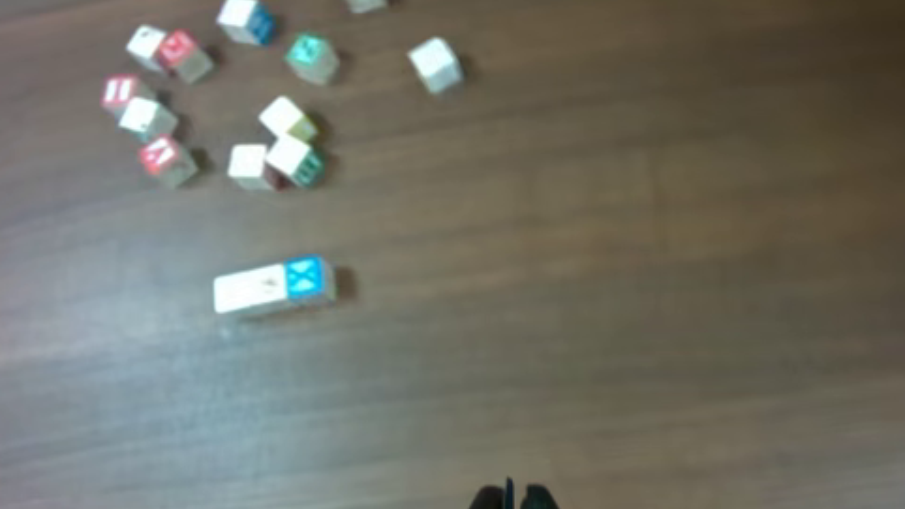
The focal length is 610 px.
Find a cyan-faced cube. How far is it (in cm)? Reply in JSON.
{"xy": [314, 59], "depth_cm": 55.3}
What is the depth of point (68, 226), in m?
0.57
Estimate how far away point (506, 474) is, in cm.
46.3
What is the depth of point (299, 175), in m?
0.53
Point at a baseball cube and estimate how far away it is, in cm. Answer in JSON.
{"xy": [434, 59], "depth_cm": 53.8}
